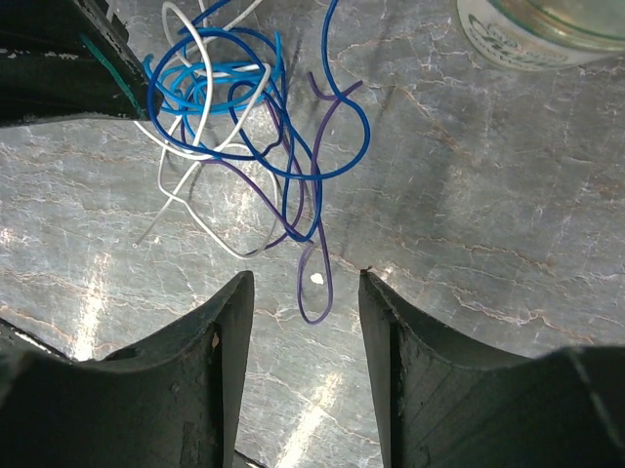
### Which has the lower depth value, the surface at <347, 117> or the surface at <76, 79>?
the surface at <76, 79>

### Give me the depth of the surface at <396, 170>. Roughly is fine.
It's about 18 cm away.

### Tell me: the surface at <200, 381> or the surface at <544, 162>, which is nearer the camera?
That's the surface at <200, 381>.

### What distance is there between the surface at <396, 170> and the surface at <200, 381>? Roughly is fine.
About 14 cm.

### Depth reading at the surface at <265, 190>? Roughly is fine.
Somewhere near 20 cm.

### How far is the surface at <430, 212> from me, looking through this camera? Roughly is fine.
Approximately 18 cm.

